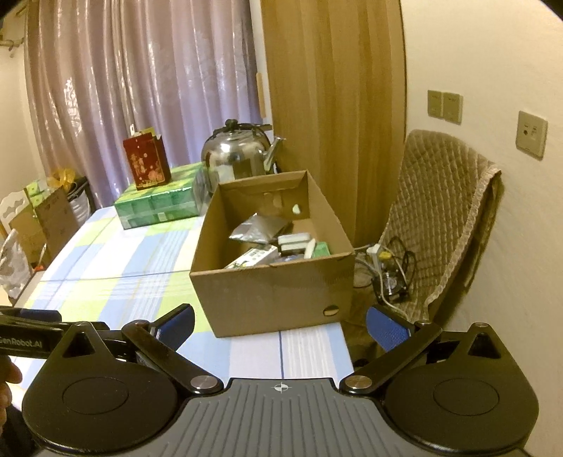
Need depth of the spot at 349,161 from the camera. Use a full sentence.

The camera is separated from the spot at 349,161 by 89.9 centimetres.

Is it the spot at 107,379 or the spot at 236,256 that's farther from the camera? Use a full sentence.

For the spot at 107,379 versus the spot at 236,256, the deeper object is the spot at 236,256.

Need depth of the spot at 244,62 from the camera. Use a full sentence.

The spot at 244,62 appears at a camera distance of 129.3 centimetres.

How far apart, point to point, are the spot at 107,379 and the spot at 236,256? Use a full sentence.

distance from the spot at 107,379 to the spot at 236,256 is roughly 50.2 centimetres

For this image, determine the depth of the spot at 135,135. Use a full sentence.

In this image, the depth of the spot at 135,135 is roughly 62.4 centimetres.

